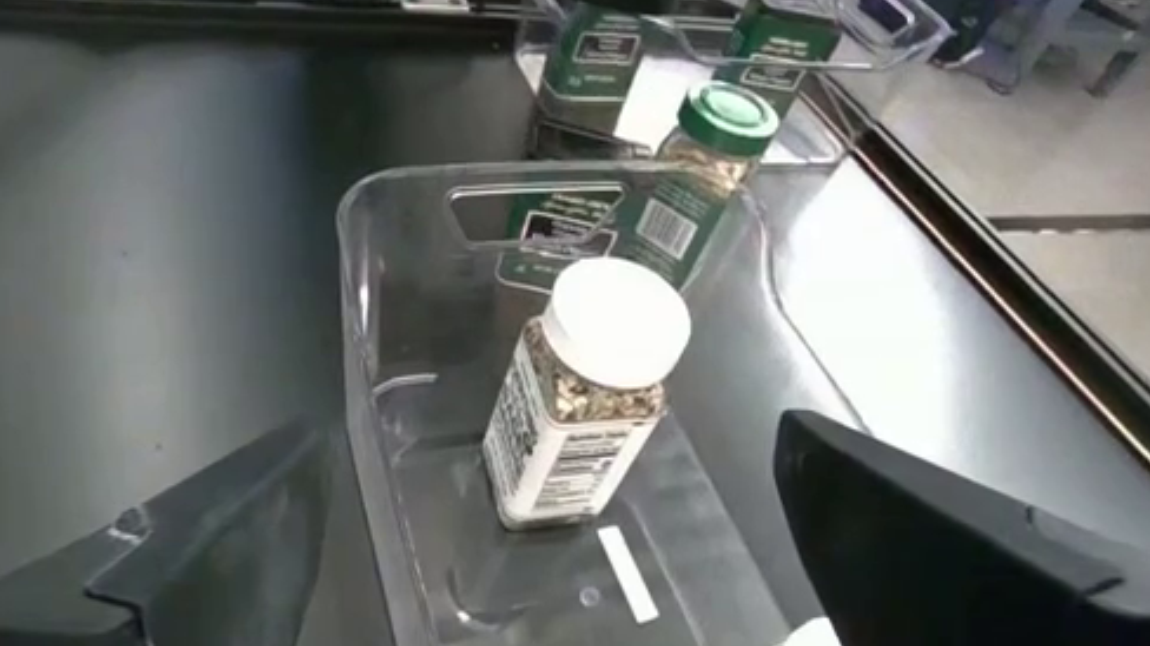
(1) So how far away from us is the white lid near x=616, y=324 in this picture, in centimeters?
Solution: around 23.7 cm
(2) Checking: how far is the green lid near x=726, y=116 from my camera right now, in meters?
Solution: around 0.350 m
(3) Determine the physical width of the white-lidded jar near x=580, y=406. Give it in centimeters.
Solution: around 5.4 cm
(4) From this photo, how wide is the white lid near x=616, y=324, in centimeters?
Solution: around 4.4 cm
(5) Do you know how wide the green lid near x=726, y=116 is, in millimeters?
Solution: around 43 mm
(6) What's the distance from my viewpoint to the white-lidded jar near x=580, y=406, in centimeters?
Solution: around 24.3 cm
